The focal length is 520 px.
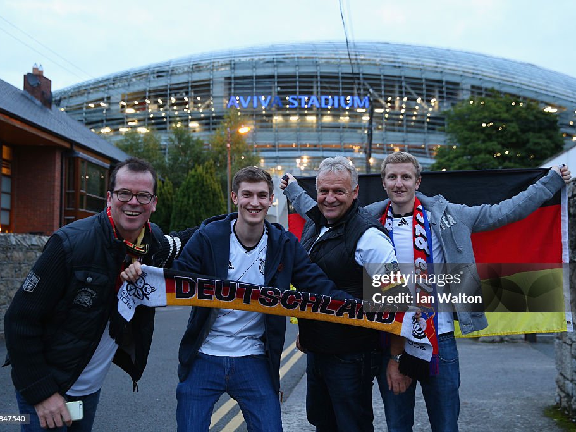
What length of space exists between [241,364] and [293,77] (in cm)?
6185

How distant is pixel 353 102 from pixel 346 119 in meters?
2.07

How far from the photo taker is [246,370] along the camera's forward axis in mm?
3083

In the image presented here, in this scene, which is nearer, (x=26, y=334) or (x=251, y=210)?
(x=26, y=334)

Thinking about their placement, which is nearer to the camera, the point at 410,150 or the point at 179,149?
the point at 179,149

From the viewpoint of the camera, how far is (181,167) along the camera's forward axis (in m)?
42.8

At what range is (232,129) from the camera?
43.8 m

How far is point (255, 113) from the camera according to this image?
6195 cm

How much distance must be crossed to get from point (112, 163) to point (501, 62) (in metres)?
64.3

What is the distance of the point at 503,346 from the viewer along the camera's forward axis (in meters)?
10.7

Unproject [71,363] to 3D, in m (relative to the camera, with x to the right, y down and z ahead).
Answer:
(-1.12, 0.76, 2.69)

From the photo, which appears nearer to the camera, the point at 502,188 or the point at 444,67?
the point at 502,188

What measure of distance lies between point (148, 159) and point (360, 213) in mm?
42716

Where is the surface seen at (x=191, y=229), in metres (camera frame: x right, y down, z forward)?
(-0.73, 0.10, 3.92)

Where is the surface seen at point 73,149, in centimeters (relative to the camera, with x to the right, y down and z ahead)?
(-1016, -314, 2469)

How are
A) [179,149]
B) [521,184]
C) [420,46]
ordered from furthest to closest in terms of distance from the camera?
1. [420,46]
2. [179,149]
3. [521,184]

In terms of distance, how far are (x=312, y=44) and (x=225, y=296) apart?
240 ft

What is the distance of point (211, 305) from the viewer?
10.4ft

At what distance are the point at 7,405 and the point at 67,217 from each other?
67.9ft

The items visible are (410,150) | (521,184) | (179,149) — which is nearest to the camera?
(521,184)

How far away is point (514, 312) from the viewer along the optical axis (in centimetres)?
441

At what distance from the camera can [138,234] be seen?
3.05 m

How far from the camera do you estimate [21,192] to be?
23829 millimetres
